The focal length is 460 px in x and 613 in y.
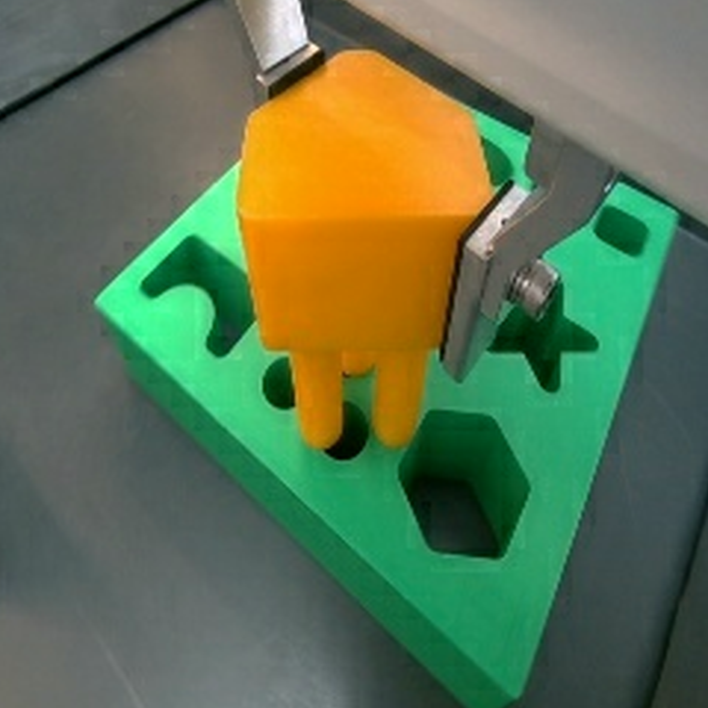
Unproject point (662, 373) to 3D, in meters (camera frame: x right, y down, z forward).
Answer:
(0.184, 0.009, 0.273)

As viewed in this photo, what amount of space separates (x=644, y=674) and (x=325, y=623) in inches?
5.53

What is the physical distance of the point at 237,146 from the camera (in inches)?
14.63

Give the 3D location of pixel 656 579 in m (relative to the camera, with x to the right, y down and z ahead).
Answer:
(0.144, 0.081, 0.217)

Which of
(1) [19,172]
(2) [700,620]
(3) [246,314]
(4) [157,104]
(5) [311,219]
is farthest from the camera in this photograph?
(4) [157,104]

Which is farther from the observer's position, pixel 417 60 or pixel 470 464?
pixel 417 60

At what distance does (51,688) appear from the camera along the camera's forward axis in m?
0.195

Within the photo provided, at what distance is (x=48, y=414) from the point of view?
25.6 centimetres

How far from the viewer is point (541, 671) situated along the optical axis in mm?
199

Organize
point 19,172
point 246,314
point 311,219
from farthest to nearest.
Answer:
point 19,172 → point 246,314 → point 311,219

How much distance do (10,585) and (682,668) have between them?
29.9 cm

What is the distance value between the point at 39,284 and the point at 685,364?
41.0 cm

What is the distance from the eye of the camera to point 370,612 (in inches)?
8.19

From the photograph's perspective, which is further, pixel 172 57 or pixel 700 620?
pixel 172 57

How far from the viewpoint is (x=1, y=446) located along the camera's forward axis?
0.810 feet

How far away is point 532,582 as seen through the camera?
169 mm

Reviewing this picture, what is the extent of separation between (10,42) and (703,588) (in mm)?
561

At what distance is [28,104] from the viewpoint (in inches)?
15.64

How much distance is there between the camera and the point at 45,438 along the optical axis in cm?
25.0

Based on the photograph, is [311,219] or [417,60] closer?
[311,219]

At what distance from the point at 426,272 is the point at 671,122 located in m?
0.065

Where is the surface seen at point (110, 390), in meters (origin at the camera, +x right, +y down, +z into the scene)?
(-0.141, 0.016, 0.263)

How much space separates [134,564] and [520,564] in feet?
0.577
